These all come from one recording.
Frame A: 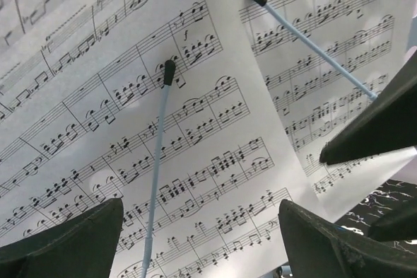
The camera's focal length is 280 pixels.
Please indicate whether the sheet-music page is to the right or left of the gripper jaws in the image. left
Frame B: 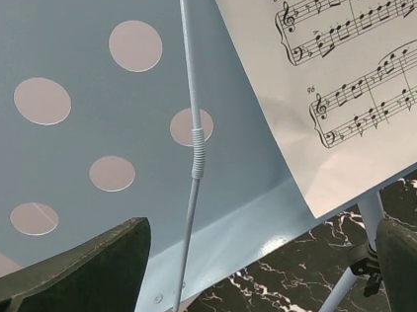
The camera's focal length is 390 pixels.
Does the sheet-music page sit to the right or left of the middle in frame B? right
